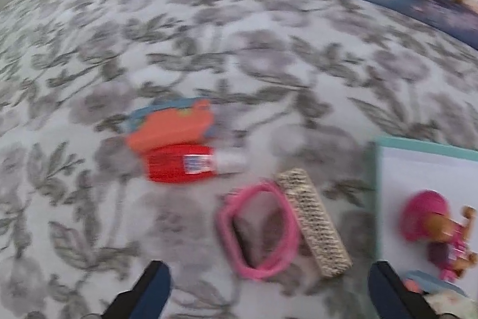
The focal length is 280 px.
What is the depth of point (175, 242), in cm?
19.1
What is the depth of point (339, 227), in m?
0.201
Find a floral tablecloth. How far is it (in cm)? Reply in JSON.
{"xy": [57, 205], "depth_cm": 19.2}
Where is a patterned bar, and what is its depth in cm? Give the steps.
Location: (314, 223)
Opposite edges: (288, 170), (339, 274)
Span in the image = sqrt((339 - 288)**2 + (274 - 170)**2) = 116 px
True span ~ 8.2 cm
Distance from the camera = focal length * true span / span in the image = 280 * 8.2 / 116 = 19.8 cm
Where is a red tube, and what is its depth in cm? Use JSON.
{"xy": [183, 164], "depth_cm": 19.1}
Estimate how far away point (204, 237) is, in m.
0.194
